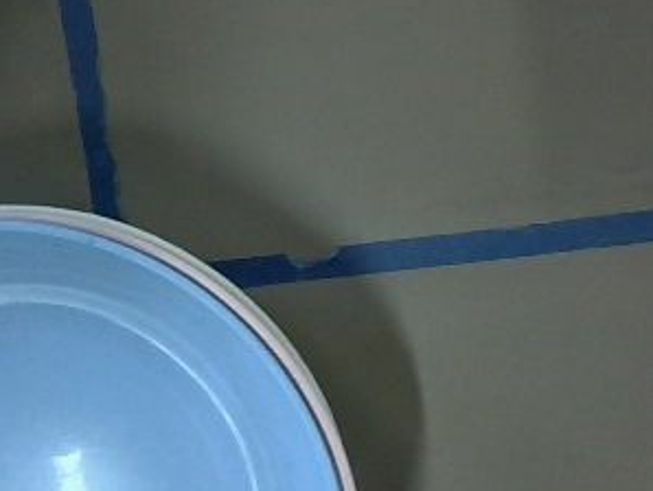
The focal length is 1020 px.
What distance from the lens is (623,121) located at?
30.7 cm

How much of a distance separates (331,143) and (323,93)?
0.051ft

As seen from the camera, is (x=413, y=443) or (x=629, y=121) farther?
(x=413, y=443)

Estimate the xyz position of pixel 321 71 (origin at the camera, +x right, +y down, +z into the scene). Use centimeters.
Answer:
(-0.2, -5.3, 31.0)

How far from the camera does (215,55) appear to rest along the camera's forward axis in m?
0.311

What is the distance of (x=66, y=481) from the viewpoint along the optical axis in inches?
13.21

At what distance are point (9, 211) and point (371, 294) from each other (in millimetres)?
113

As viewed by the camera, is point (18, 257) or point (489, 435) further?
point (489, 435)

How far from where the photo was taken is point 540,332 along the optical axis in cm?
32.2

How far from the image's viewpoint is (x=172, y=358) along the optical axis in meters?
0.319

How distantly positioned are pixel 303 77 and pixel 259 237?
0.052m

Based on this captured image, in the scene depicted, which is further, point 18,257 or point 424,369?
point 424,369

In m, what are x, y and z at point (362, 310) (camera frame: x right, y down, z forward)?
(0.011, 0.021, 0.324)

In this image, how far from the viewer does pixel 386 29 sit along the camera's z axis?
306mm

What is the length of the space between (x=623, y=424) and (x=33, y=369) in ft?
0.619

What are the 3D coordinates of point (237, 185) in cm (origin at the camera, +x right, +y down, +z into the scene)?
(-2.8, -1.9, 31.9)

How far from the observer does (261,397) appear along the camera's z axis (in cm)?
31.2

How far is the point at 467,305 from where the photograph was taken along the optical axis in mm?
322

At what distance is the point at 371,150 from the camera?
1.029 feet

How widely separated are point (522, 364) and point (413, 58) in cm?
10.2
